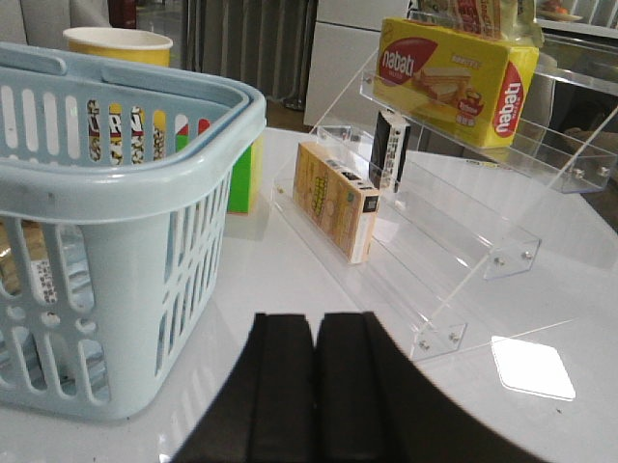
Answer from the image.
### what is distance of point (269, 197) to the camera
Depth: 644 millimeters.

### How far is it from the basket at (126, 183) over to point (443, 58)?
Around 373 millimeters, point to point.

### How much distance separates the camera from the basket at (126, 183)?
I'd estimate 200 millimeters.

